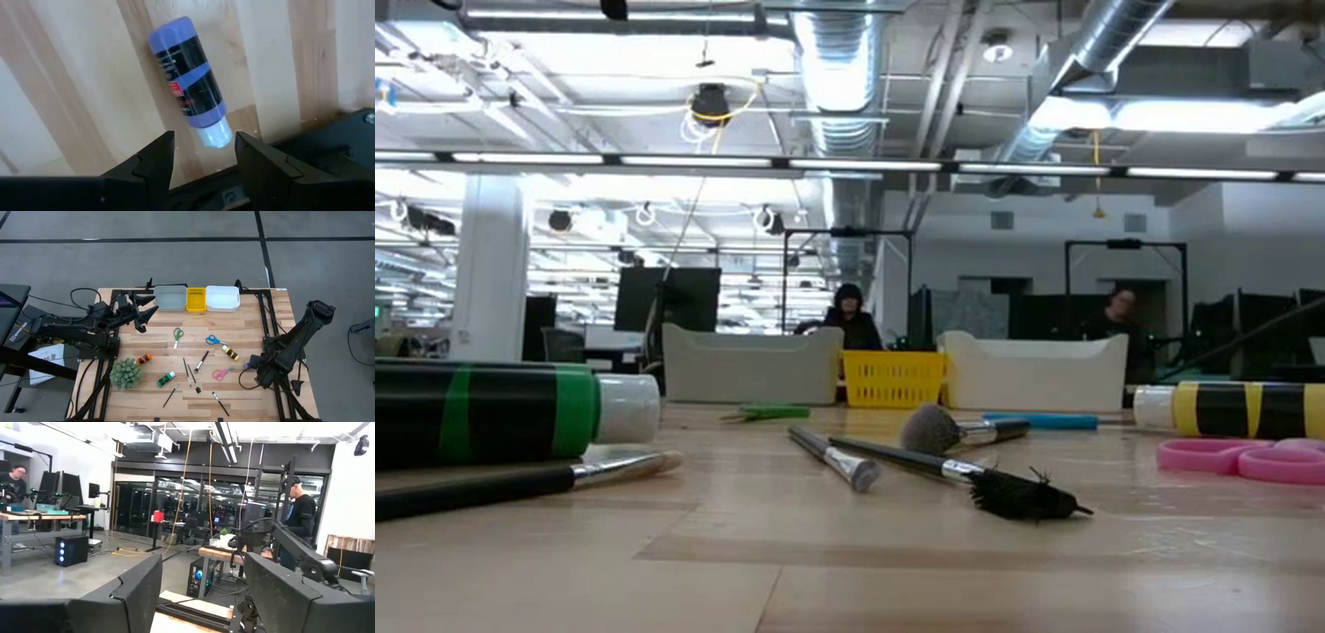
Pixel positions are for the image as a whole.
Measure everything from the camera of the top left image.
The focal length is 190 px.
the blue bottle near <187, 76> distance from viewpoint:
5 inches
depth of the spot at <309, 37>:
7 inches
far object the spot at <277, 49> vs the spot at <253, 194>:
the spot at <277, 49>
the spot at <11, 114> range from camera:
6 inches
